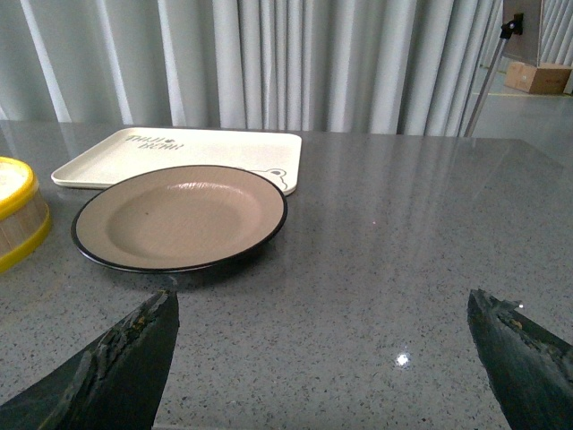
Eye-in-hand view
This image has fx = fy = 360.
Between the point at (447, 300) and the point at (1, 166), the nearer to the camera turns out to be the point at (447, 300).
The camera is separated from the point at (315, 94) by 77.0cm.
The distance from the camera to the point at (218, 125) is 83.5cm.
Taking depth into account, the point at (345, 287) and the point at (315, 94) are 53.5cm apart.
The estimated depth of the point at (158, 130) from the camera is 75.5cm.
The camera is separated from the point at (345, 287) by 35.5cm.
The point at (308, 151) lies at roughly 69.3cm from the camera.
